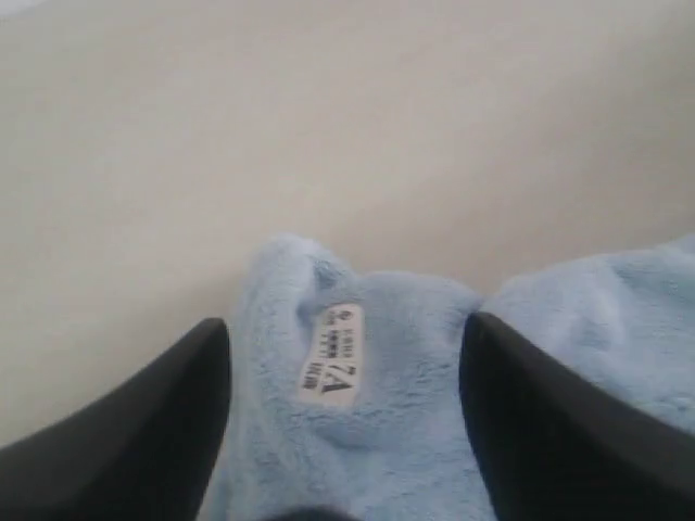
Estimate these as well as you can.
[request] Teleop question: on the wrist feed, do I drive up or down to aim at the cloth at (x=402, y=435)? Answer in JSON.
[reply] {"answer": "down"}
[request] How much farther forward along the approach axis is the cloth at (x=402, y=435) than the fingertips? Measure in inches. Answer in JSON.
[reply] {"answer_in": 1.7}
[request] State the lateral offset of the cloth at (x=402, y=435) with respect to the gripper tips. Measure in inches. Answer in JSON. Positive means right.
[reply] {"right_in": 0.7}
